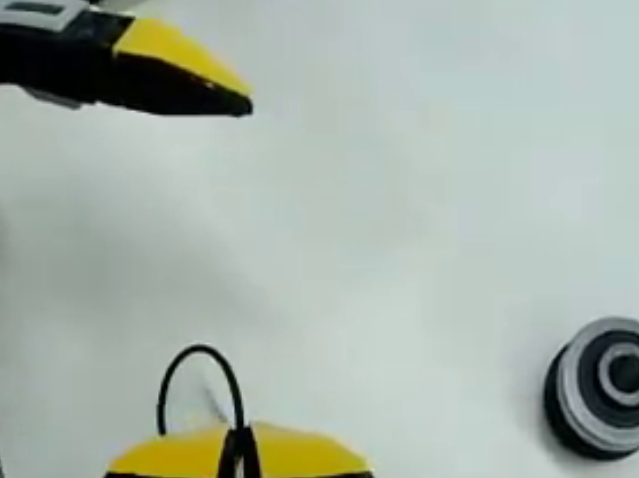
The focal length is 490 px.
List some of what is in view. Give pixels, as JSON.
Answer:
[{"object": "ring", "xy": [201, 378]}]

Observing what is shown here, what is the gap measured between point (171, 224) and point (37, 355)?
0.085 meters

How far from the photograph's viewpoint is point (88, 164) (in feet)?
0.852

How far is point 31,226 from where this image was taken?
0.753 feet

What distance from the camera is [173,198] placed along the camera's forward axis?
0.743 feet

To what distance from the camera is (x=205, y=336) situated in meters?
0.172

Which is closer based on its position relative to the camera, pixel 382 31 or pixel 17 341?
pixel 17 341

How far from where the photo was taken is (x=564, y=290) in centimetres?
16.2

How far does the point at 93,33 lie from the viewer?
0.429ft

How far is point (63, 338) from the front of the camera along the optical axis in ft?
0.582

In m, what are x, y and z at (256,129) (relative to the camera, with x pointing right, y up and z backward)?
(-0.033, 0.059, -0.255)

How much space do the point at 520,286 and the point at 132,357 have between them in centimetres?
14.5

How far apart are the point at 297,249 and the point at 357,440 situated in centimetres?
8.2

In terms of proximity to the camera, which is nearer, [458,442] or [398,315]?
[458,442]

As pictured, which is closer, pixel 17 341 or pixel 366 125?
pixel 17 341

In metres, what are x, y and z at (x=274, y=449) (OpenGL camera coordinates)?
(-0.008, -0.045, -0.097)

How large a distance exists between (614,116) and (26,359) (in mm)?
306

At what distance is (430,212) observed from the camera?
19.7 centimetres
